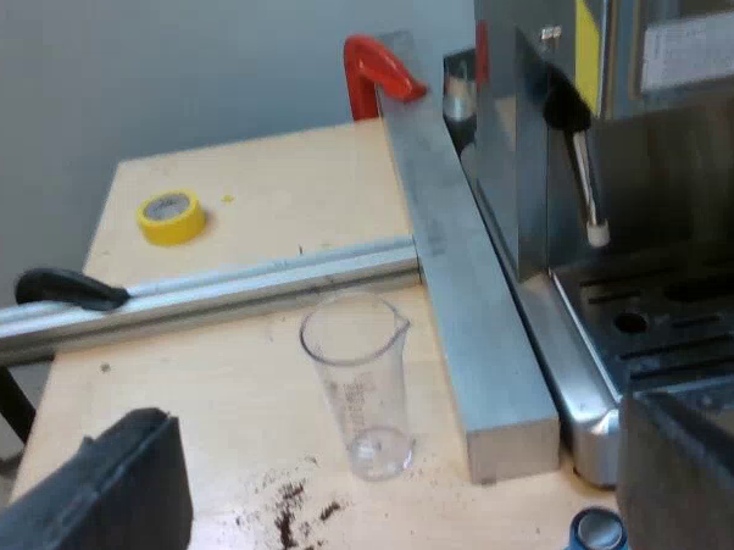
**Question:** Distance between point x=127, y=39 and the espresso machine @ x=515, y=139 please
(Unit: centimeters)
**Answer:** About 60.4 cm

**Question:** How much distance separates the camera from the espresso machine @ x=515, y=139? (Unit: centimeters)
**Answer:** About 41.5 cm

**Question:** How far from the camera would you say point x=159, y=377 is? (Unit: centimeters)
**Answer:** About 52.1 cm

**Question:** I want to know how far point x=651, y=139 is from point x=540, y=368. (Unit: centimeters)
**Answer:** About 14.4 cm

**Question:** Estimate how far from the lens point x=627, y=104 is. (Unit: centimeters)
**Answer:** About 27.8 cm

